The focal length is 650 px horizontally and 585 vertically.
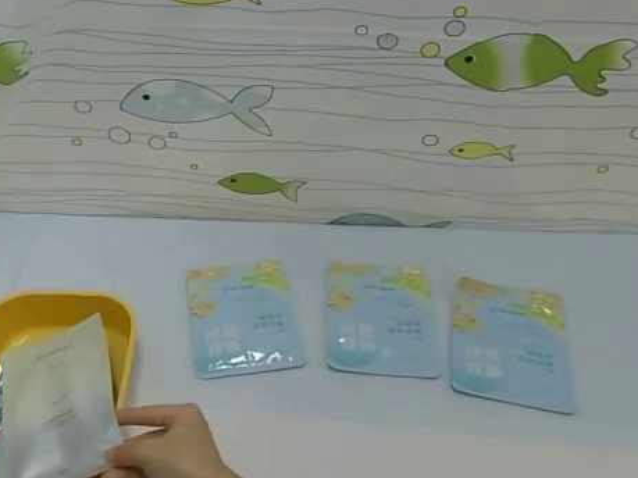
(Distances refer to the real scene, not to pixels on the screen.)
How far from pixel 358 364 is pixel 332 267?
13.2 centimetres

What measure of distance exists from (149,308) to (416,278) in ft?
0.998

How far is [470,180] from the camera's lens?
78.2 centimetres

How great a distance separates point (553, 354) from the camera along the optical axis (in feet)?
2.408

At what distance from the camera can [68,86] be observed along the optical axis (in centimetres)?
64.8

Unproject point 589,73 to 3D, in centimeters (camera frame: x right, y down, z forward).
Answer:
(26.4, -18.3, 66.8)

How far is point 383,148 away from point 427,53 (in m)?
0.136

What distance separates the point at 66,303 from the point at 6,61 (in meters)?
0.277

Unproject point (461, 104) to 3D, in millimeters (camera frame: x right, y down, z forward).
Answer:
(147, -156, 689)

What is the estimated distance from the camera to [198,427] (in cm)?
52.1

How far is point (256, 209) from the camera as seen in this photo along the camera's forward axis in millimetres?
823

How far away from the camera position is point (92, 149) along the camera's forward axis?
28.92 inches

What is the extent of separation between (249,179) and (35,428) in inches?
14.69

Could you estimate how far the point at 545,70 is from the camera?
2.171ft

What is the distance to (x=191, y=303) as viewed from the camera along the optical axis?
73.6cm

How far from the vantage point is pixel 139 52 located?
62.0 cm

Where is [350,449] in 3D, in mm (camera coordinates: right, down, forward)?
(26, 210, 640)
